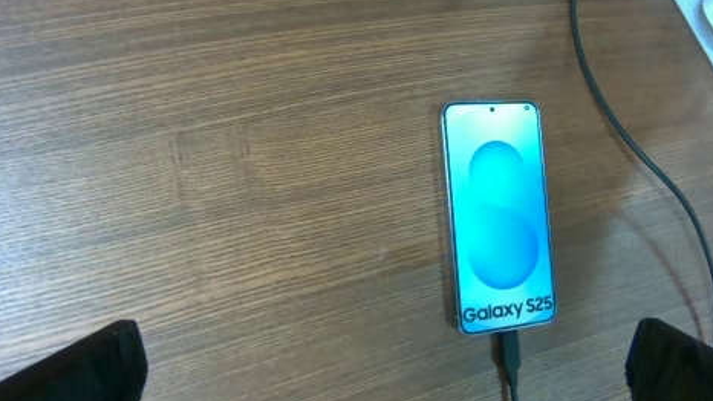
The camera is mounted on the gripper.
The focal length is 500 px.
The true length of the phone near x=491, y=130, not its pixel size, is 5.7 inches.
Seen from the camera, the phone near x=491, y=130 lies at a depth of 12.8 inches.
